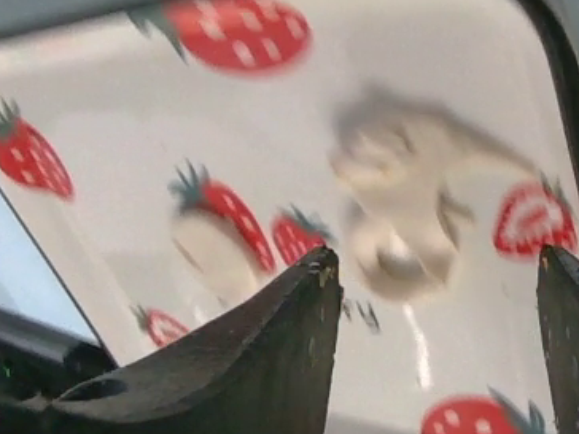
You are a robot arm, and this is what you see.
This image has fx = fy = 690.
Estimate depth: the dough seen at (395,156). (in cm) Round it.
25 cm
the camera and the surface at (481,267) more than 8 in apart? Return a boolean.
true
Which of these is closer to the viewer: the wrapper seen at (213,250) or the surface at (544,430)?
the surface at (544,430)
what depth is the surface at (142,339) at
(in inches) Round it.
19 in
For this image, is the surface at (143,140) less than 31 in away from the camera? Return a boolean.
true
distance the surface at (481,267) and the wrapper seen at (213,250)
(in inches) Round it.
6 in
